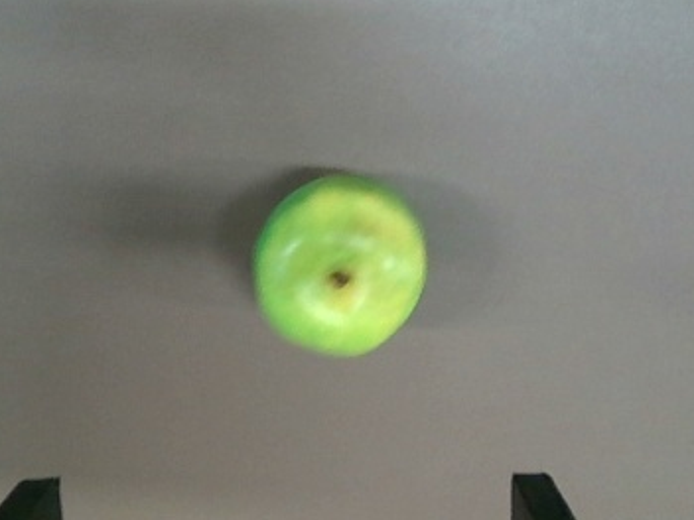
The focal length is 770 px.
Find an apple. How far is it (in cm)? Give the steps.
Location: (340, 249)
Edges: (339, 176), (339, 355)
Apparent size = 355 - 176 = 179 px
Physical size ~ 8.1 cm
Depth = focal length * physical size / apparent size = 770 * 8.1 / 179 = 34.8 cm
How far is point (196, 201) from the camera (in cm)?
39.0
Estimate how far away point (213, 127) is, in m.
0.379
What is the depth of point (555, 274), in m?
0.396
